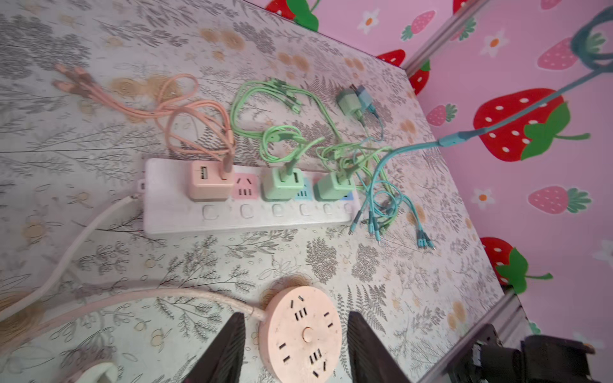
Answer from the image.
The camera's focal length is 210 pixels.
[request] If someone wants the gripper to touch the white power strip, which way, left or right, should they move it in the camera's view?
[reply] left
[request] If the image were wrongly displayed as its mirror image, which way would one look from the white power strip to find the round pink socket disc, right or left?
[reply] left
[request] Reading this photo left to right like a line of text, which comes first, the pink cube near (207, 182) or the round pink socket disc?
[reply] the pink cube
[request] In a top-to-bottom list of what's in the photo, would the round pink socket disc be placed after the white power strip?
[reply] yes
[request] With the camera's rightward direction counted as positive, is the sideways correction the gripper needs to line up with the pink cube near (207, 182) positive or negative?
[reply] negative
